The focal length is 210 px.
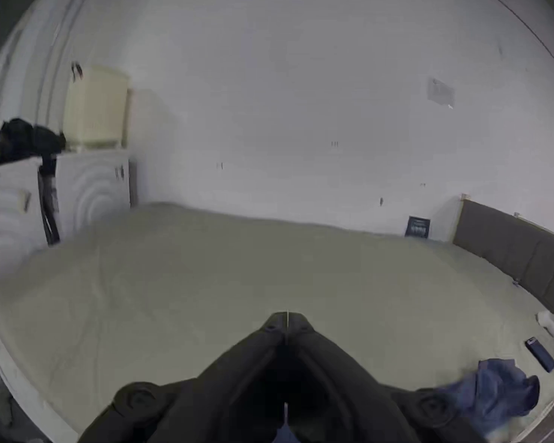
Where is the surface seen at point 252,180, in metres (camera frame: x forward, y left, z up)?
(1.206, 0.142, 0.237)

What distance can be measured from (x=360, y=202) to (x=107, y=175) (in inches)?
57.93

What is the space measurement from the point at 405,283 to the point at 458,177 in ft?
3.403

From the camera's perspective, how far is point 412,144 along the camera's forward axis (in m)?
1.058

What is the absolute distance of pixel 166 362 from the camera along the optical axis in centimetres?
28.8

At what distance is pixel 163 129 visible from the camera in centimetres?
116.3

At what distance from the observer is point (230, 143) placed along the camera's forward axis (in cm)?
116.1

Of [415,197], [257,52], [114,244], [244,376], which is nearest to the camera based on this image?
[244,376]

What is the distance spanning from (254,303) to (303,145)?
91.7 cm

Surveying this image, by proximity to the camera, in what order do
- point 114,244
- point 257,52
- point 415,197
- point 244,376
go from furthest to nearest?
point 415,197
point 257,52
point 114,244
point 244,376

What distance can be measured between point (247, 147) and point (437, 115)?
1.211m

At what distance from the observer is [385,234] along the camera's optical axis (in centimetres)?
112.1

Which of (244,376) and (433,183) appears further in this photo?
(433,183)

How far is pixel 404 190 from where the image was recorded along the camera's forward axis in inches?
44.87

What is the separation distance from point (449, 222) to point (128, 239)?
1.823 m

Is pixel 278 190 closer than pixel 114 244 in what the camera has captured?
No

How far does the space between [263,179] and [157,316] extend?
37.25 inches

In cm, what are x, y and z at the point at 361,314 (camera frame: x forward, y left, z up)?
(46.8, -20.8, -23.1)

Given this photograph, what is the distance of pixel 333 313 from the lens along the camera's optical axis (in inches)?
18.39

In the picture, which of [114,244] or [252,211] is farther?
[252,211]

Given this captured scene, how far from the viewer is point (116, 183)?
1.021 m

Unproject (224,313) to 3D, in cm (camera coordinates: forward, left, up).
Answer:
(43.2, 11.7, -20.2)

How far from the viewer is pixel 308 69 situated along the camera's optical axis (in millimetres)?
1000
